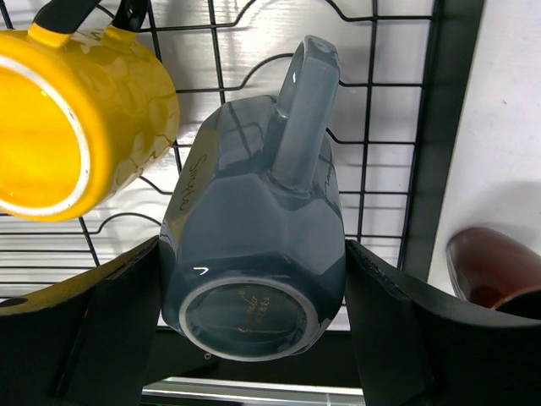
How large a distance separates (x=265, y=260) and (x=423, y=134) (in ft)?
0.529

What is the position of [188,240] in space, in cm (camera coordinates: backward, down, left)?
(-10.3, 1.1, 2.5)

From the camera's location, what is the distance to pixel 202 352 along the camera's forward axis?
0.910ft

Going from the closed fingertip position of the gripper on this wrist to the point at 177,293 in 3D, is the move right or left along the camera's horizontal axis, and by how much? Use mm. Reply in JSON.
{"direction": "left", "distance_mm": 23}

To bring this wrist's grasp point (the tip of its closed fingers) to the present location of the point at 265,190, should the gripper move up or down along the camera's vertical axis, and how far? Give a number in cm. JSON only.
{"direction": "up", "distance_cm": 2.2}

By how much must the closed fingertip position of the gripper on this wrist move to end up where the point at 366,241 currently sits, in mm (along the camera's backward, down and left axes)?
(-124, 12, -86)

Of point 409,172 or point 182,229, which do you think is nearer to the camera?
point 182,229

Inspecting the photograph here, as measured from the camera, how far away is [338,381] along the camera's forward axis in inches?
10.01

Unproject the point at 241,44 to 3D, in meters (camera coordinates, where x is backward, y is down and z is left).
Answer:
(-0.207, -0.101, 0.018)

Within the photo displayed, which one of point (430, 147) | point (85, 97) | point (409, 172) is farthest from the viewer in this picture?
point (409, 172)

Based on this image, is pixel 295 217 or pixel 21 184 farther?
pixel 21 184

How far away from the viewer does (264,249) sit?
0.098m

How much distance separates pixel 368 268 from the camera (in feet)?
0.371

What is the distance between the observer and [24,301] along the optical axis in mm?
76

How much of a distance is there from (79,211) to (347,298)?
0.127 m

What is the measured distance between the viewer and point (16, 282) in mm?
318

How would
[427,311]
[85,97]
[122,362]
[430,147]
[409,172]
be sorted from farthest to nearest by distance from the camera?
[409,172]
[430,147]
[85,97]
[122,362]
[427,311]

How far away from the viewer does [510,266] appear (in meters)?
0.207

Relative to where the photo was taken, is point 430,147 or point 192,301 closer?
point 192,301

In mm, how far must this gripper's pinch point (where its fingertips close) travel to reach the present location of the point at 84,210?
81

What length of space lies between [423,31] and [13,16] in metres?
0.255

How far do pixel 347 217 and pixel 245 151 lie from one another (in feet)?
0.518

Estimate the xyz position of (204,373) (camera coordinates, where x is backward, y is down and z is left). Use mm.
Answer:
(-264, 135, 52)

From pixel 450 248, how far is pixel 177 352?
24.4 centimetres

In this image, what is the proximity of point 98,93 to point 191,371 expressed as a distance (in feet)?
0.729

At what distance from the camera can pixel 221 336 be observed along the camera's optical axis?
0.378 ft

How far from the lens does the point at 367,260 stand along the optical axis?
117 mm
